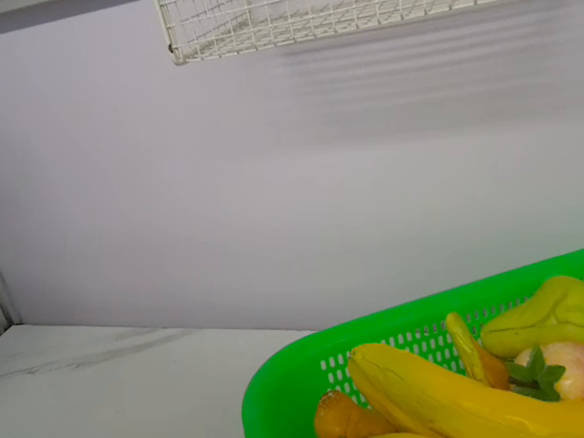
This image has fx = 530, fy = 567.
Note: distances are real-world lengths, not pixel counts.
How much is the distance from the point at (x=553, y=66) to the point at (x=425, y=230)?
177mm

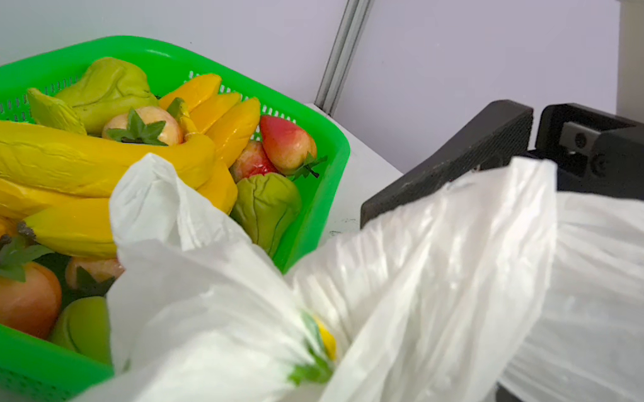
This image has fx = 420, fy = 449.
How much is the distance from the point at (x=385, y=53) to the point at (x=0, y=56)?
530mm

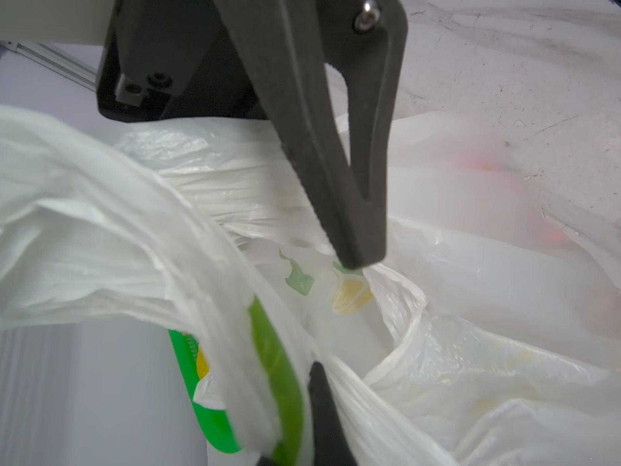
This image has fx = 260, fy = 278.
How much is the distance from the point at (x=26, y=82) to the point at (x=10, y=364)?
467mm

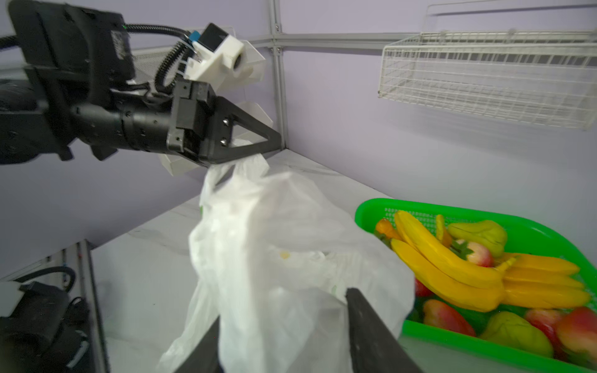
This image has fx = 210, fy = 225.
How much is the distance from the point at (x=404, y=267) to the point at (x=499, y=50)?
455mm

